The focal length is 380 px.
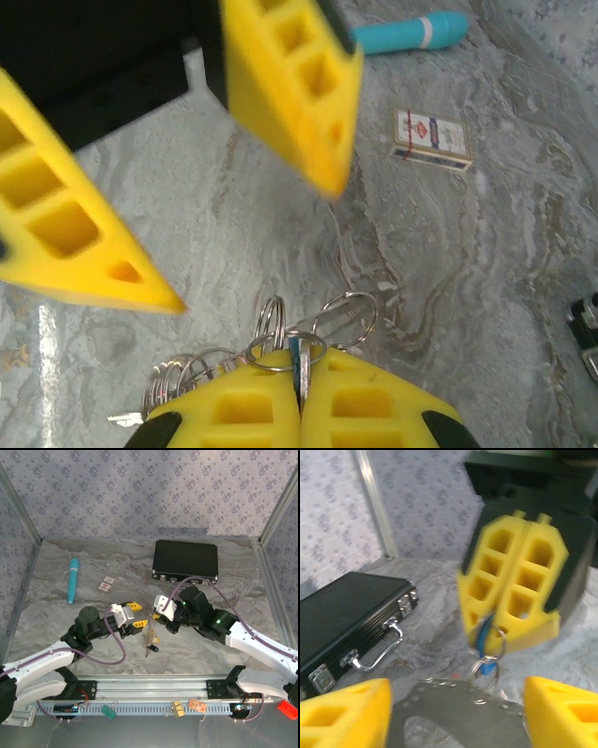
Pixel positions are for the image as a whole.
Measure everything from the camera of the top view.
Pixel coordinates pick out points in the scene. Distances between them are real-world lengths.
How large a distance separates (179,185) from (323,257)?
0.478 feet

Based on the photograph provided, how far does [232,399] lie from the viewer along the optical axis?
71 mm

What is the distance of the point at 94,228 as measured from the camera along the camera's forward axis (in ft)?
0.28

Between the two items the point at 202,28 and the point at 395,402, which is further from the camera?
the point at 202,28

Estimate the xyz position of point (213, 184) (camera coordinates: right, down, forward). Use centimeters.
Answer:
(-7.9, -3.6, 35.5)

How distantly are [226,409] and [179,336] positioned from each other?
0.749 ft

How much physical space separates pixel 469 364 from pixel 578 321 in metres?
0.10

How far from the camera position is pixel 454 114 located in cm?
46.5

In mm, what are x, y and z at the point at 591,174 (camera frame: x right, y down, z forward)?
(345, -59, 450)

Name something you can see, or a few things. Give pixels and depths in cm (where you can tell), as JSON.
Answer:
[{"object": "small card", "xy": [431, 138], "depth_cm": 40.8}, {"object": "keyring", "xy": [276, 340]}, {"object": "blue key", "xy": [295, 352], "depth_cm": 8.5}]

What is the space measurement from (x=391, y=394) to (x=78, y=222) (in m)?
0.07

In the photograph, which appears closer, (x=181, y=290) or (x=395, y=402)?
(x=395, y=402)

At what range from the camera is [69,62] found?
107 millimetres

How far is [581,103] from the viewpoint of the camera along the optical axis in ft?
1.71

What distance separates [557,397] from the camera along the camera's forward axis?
0.999ft

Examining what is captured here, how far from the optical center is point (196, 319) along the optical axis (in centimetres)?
29.0

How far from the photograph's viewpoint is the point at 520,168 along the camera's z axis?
435 millimetres

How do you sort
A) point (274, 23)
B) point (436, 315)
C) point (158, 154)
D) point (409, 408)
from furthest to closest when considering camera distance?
point (158, 154), point (436, 315), point (274, 23), point (409, 408)
